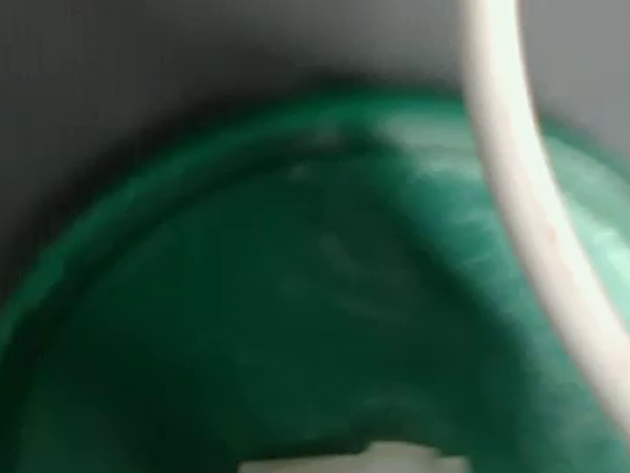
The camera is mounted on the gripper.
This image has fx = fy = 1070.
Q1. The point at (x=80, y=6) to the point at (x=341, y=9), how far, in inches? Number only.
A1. 1.1

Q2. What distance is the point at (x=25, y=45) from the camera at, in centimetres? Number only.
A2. 11.2

